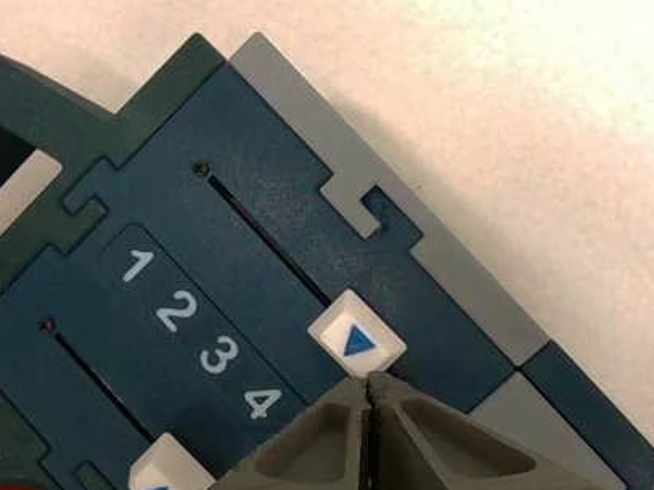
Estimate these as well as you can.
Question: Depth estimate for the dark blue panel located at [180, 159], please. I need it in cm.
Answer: Around 16.4 cm.

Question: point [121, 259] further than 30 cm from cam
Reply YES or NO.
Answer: NO.

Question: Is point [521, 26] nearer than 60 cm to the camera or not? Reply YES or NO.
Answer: YES.

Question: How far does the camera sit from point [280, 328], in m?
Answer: Around 0.162 m.

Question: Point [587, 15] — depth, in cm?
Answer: Around 23.9 cm.

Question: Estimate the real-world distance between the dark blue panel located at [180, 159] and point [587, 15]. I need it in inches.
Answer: Around 6.2 in.

